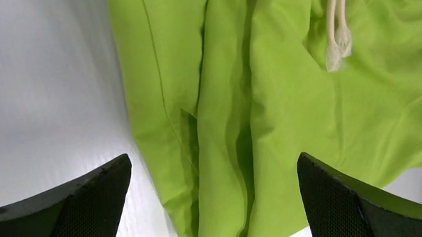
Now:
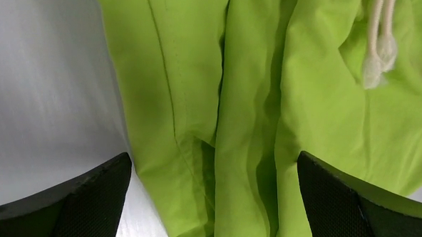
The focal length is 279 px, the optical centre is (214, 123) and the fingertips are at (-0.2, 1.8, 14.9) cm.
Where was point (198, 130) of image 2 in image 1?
[183, 101]
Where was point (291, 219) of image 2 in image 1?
[264, 185]
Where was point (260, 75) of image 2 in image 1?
[233, 56]
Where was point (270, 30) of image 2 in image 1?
[240, 20]
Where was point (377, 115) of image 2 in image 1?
[349, 103]
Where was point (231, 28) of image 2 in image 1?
[209, 20]
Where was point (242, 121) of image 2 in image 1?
[219, 95]
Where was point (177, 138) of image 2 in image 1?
[167, 109]
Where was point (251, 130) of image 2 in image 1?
[228, 104]
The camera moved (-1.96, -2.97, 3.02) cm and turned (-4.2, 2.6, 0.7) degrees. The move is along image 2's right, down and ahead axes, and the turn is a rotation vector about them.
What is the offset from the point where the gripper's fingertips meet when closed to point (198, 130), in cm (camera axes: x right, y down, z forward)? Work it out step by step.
Match in image 1: (183, 101)
Lens distortion: small
Without the rotation = (183, 101) rotated by (4.2, -2.6, -0.7) degrees = (169, 81)
Parallax in y = 81 - 130 = -49 px
Pixels from centre = 81 - 123 = -42 px
Depth = (focal length * move down - pixels from centre * move ahead) / parallax = (279 * (-2.97) - (-42) * 3.02) / (-49) = (-828.63 - (-126.84)) / (-49) = -701.79 / (-49) = 14.3 cm
Right of the camera = (x - centre x) * depth / focal length = (198 - 214) * 14.3 / 279 = -0.8 cm
Down from the camera = (y - centre y) * depth / focal length = (130 - 123) * 14.3 / 279 = 0.4 cm
From the fingertips = (right, down, depth) - fingertips = (-0.8, 0.4, 14.3) - (-0.2, 1.8, 14.9) = (-0.6, -1.4, -0.6) cm
Between the fingers? maybe
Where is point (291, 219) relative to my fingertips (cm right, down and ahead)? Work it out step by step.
Match in image 1: (264, 185)
Lens distortion: small
Without the rotation = (264, 185) rotated by (4.2, -2.6, -0.7) degrees = (251, 163)
Parallax in y = 163 - 219 = -56 px
Pixels from centre = 163 - 123 = 40 px
Depth = (focal length * move down - pixels from centre * move ahead) / parallax = (279 * (-2.97) - 40 * 3.02) / (-56) = (-828.63 - 120.8) / (-56) = -949.43 / (-56) = 17.0 cm
Right of the camera = (x - centre x) * depth / focal length = (291 - 214) * 17.0 / 279 = 4.7 cm
Down from the camera = (y - centre y) * depth / focal length = (219 - 123) * 17.0 / 279 = 5.8 cm
From the fingertips = (right, down, depth) - fingertips = (4.7, 5.8, 17.0) - (-0.2, 1.8, 14.9) = (4.9, 4.0, 2.1) cm
Between the fingers? no
